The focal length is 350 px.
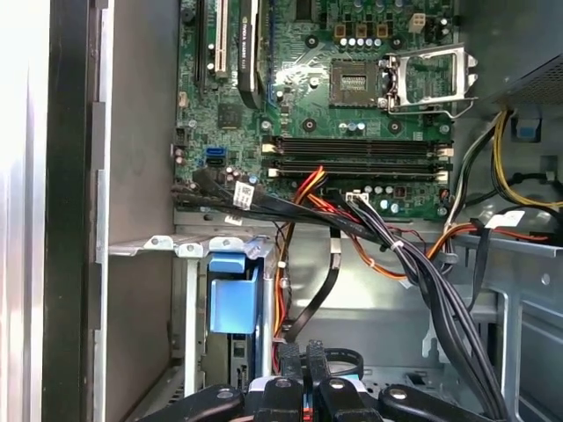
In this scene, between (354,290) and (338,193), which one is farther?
(354,290)

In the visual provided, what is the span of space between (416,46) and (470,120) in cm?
8.2

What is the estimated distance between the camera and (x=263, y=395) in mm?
103

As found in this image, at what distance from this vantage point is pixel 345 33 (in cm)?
30.3

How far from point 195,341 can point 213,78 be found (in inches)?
9.10

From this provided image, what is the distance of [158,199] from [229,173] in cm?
6.4

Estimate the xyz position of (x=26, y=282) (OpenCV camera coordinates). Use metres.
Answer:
(-0.249, 0.067, 0.340)

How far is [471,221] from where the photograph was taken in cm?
28.0

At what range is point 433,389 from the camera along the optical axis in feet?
1.005

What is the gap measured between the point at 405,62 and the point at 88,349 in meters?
0.309

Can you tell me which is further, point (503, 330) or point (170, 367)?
point (170, 367)

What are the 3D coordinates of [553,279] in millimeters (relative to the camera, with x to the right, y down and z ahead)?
(144, 34, 181)

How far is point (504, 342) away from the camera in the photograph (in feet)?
0.718

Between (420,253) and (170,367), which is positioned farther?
(170,367)

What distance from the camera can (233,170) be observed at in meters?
0.306

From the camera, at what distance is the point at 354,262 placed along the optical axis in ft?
1.069

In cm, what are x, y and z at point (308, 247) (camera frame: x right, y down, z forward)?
(2.7, 3.1, 32.6)

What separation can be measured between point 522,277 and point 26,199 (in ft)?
1.366

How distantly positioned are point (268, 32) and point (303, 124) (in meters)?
0.082

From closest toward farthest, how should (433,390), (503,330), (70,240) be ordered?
(70,240), (503,330), (433,390)

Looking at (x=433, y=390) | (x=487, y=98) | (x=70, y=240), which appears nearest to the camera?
(x=70, y=240)

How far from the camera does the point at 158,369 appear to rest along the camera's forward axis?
287 millimetres

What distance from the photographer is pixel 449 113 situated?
29.4 centimetres
